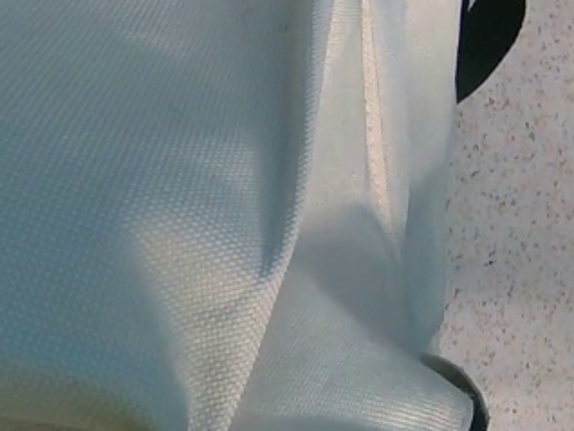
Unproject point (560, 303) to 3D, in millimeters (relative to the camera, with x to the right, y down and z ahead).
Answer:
(145, 48, 405)

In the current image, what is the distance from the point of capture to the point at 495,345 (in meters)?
0.373

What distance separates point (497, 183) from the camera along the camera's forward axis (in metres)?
0.367

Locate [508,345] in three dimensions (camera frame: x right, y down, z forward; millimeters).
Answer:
(111, 67, 379)

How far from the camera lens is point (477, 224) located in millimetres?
359

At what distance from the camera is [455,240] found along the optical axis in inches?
13.76

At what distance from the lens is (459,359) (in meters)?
0.356

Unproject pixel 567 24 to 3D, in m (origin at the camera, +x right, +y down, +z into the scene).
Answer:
(0.144, -0.099, 0.394)

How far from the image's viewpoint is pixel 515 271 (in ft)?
1.242

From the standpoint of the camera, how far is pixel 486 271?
0.365 metres

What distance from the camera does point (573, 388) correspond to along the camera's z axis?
41.6 cm

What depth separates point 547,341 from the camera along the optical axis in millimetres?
399
